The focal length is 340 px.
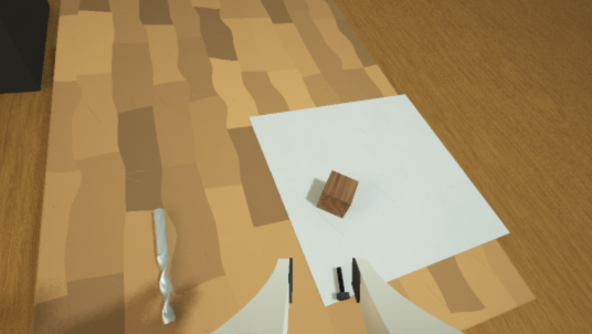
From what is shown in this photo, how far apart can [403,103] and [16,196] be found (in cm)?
118.9

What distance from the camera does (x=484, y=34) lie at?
2.292 metres

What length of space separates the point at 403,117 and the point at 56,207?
49.3cm

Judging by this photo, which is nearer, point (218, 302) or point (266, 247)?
point (218, 302)

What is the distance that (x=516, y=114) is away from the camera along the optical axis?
1809 millimetres

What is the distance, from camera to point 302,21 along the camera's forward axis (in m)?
0.676

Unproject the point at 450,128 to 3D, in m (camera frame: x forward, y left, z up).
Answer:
(1.638, -0.767, 0.189)

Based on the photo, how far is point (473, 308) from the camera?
0.385 metres

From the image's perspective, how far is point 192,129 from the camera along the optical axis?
46.5 centimetres

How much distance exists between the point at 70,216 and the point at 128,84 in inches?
8.38

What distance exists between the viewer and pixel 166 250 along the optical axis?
0.354 m

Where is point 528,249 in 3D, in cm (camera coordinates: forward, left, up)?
(129.6, -91.8, -32.5)

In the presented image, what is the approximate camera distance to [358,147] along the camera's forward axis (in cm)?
49.8

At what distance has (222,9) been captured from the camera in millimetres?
650

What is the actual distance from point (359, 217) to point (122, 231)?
275 mm
